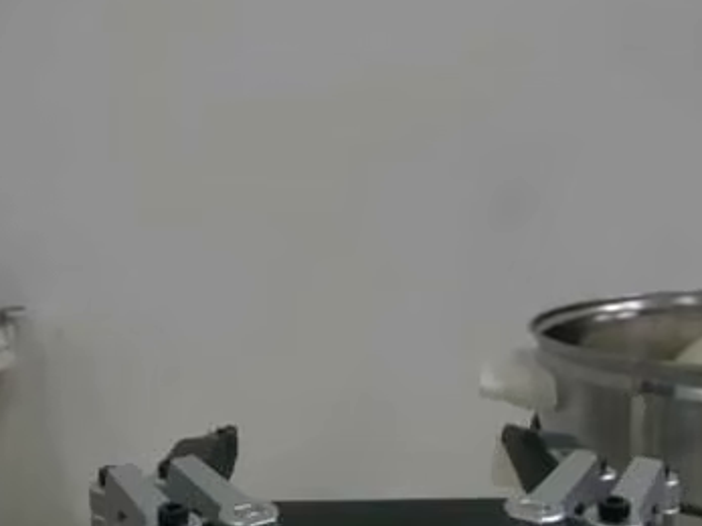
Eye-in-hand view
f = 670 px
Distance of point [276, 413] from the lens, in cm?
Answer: Maybe 68.9 cm.
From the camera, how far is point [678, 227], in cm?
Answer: 69.1 cm, roughly.
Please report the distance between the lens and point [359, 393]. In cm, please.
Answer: 69.0 cm from the camera.
